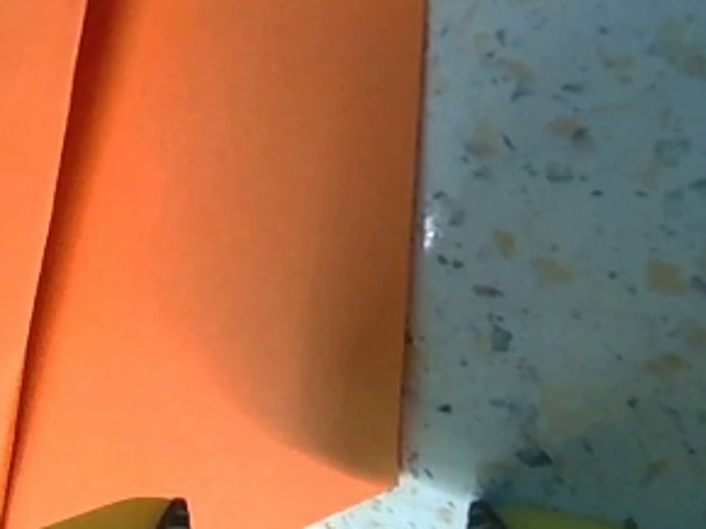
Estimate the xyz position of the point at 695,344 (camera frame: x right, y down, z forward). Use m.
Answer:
(0.026, 0.006, 0.074)

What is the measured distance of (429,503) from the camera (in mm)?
99

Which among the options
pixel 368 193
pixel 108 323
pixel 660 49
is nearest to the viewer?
pixel 660 49

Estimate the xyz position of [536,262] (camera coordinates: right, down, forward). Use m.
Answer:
(0.015, 0.000, 0.079)

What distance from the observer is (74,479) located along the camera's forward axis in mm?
139

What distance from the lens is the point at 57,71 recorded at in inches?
4.16

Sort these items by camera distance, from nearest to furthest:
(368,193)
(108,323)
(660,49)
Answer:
(660,49) < (368,193) < (108,323)

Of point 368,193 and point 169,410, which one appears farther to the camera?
point 169,410

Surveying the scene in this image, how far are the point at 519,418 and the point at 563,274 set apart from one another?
16mm

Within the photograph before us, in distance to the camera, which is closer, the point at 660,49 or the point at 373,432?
the point at 660,49

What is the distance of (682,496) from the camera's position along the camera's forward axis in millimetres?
80

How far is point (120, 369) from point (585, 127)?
0.072 m

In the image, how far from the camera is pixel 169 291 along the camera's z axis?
0.109 metres

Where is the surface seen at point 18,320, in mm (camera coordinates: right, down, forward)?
(-46, 8, 129)

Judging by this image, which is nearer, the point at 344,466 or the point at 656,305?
the point at 656,305

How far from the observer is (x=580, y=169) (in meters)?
0.073

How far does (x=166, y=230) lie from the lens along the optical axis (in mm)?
105

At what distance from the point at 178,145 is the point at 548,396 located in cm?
4.5

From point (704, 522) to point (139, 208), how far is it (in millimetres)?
65

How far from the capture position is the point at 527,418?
0.087 m

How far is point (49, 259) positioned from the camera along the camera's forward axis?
0.121 m

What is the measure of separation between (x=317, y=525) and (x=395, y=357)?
0.029 meters
